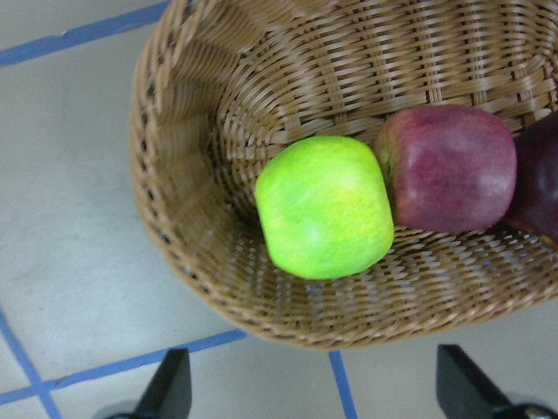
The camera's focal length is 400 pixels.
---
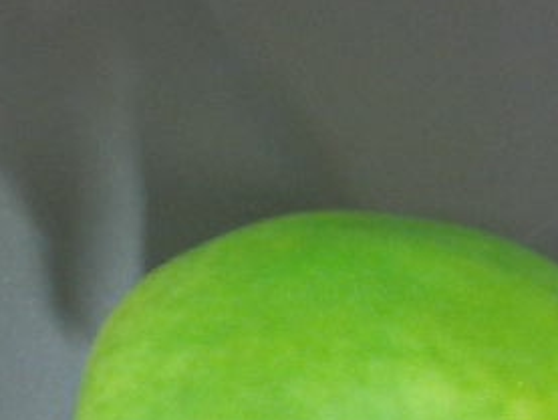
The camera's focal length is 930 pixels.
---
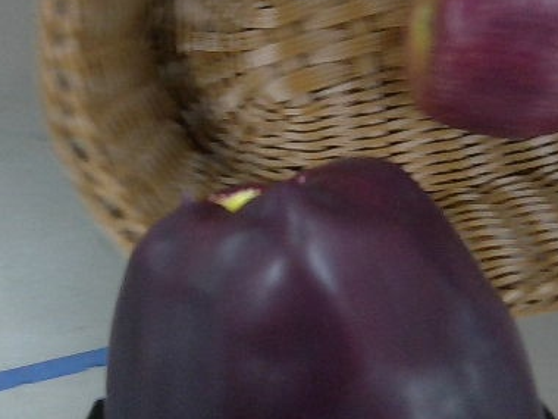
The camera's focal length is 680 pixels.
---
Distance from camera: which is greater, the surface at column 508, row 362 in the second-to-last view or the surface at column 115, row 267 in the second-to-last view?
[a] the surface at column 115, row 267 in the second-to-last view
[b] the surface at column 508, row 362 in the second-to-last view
[a]
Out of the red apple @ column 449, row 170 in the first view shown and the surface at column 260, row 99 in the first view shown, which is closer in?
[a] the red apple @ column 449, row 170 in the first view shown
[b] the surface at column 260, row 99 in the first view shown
[a]
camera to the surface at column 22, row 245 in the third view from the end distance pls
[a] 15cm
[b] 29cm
[b]
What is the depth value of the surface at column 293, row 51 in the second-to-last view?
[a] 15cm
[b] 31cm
[a]
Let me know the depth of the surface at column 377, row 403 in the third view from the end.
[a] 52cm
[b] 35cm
[b]
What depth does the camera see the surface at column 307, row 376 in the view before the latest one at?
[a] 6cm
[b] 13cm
[b]
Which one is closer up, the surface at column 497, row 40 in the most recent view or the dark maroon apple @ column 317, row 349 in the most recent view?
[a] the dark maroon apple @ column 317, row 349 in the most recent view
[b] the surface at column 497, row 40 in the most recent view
[a]
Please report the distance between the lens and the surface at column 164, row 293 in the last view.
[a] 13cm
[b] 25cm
[a]
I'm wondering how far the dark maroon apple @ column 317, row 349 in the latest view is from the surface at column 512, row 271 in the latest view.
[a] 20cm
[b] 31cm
[a]
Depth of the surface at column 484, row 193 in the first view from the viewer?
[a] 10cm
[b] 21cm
[b]
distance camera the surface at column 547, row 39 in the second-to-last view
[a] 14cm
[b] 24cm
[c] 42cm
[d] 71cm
[a]
